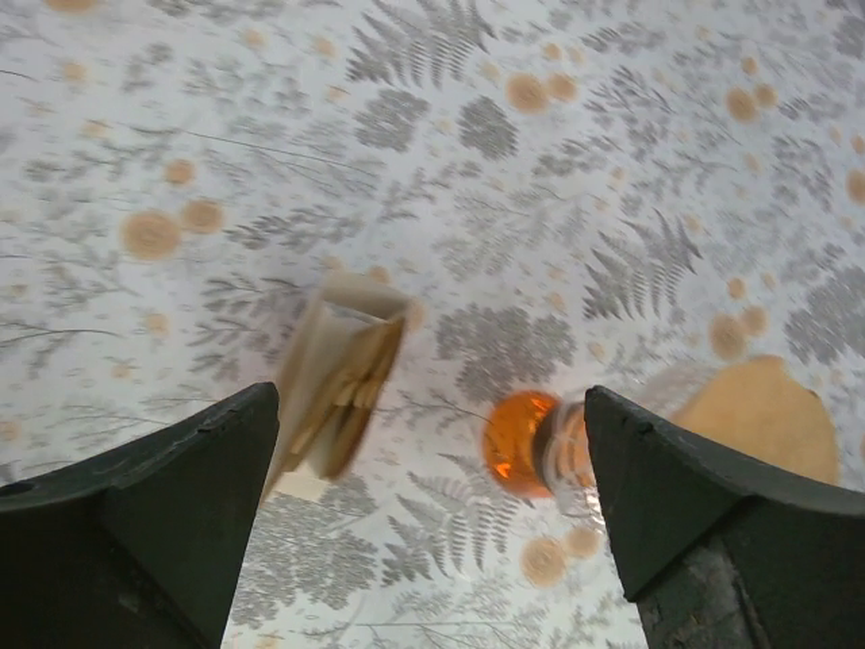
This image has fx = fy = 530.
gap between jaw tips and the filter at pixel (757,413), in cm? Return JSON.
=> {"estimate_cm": 18.2}
